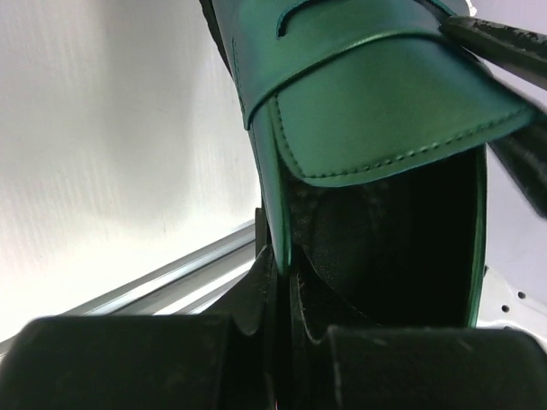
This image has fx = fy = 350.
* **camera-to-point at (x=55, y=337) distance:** 1.3 inches
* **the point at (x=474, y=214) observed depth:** 5.1 inches
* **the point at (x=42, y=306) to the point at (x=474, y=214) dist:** 8.9 inches
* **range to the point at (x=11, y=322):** 7.5 inches
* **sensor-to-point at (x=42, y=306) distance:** 7.9 inches
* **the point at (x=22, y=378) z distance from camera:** 1.2 inches
